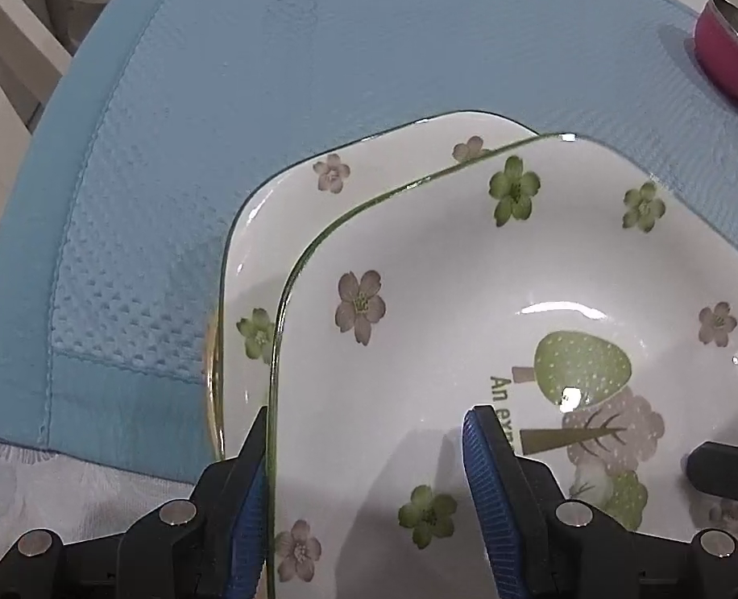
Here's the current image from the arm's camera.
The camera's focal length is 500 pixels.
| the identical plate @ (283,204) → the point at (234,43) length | 5.7 in. |
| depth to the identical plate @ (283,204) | 5.9 in. |
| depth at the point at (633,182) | 5.7 in. |
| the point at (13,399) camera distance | 5.7 in. |
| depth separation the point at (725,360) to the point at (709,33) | 6.9 in. |
